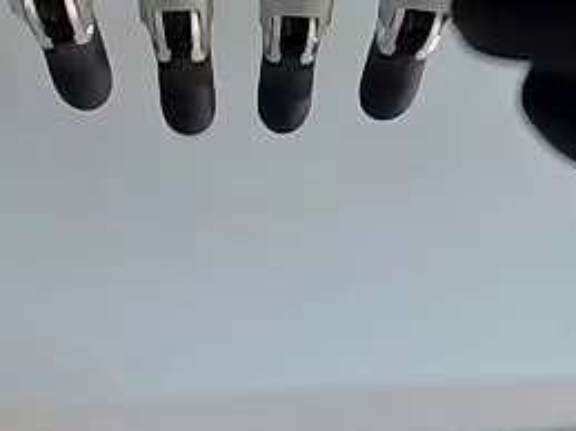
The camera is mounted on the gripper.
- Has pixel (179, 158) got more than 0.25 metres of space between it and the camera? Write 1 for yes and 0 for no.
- 1
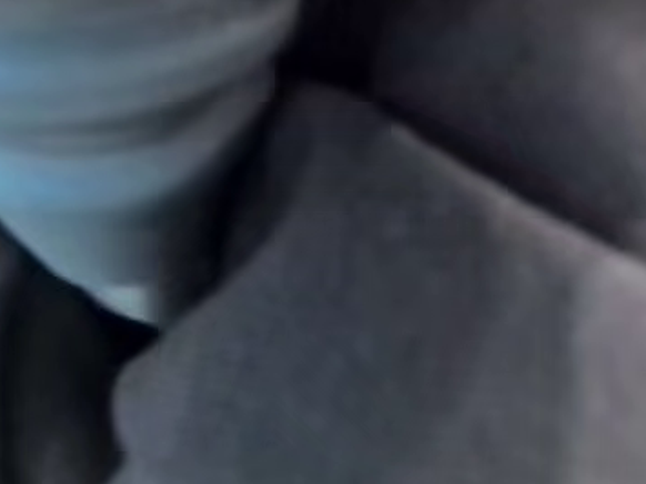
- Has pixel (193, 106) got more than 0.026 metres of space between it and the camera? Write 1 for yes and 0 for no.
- 1
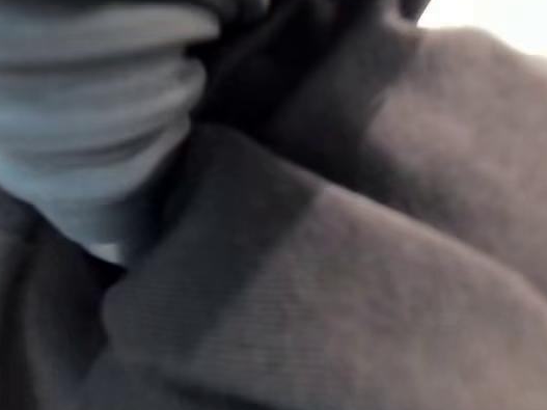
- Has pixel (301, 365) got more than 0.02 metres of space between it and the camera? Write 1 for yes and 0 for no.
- 1
